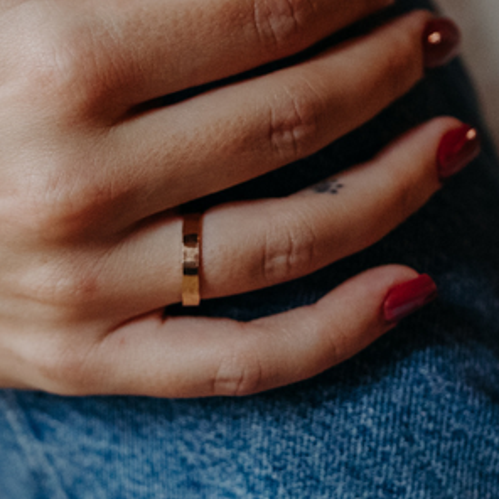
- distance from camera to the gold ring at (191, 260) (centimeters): 28.0
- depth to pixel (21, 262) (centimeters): 28.3
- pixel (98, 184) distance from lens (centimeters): 27.1
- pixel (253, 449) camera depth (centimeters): 29.5
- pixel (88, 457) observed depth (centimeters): 30.9
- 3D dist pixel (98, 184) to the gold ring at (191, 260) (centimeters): 2.5
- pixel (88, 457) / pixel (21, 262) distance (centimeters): 5.2
